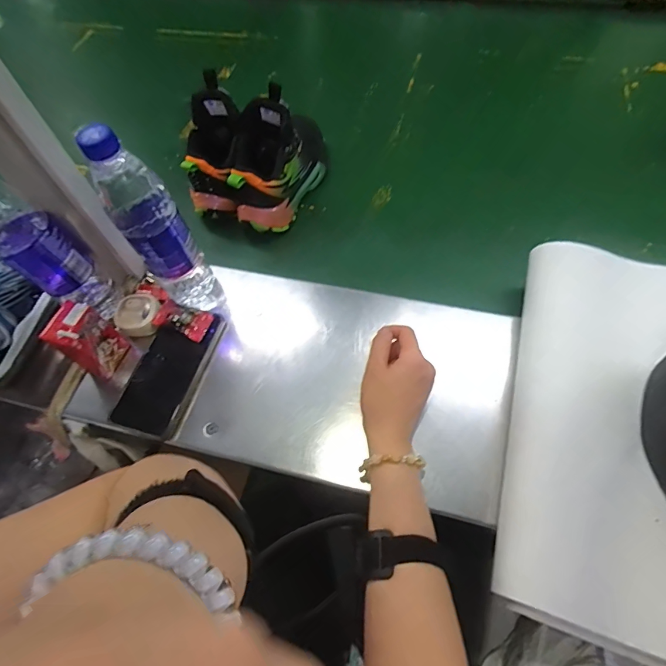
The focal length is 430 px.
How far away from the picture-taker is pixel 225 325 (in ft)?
1.72

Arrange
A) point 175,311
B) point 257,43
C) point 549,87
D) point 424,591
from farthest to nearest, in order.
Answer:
1. point 257,43
2. point 549,87
3. point 175,311
4. point 424,591

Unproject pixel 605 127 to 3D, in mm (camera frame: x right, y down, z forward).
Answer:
(434, -328, 679)

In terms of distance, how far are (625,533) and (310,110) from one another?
0.74 metres

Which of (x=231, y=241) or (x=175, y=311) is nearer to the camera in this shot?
(x=175, y=311)

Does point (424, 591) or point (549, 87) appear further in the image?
point (549, 87)

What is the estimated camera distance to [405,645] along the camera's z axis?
0.30 meters

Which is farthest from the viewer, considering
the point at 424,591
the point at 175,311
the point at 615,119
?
the point at 615,119

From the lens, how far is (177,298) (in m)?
0.53

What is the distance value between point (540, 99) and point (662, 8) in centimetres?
35.9

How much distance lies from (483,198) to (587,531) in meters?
0.48

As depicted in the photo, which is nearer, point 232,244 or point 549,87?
point 232,244

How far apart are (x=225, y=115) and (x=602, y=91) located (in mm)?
639

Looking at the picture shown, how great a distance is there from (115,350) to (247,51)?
678 mm

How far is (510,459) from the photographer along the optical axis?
395 mm

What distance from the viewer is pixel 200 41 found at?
923 millimetres

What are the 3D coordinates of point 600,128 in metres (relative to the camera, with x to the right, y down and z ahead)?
(0.426, -0.326, 0.680)

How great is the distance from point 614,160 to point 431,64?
1.208ft

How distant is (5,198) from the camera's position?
416 mm

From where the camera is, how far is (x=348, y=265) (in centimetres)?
61.8

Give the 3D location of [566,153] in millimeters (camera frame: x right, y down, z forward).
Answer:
(363, -279, 663)

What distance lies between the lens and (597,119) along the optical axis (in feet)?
2.27

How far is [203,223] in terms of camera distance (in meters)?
0.63
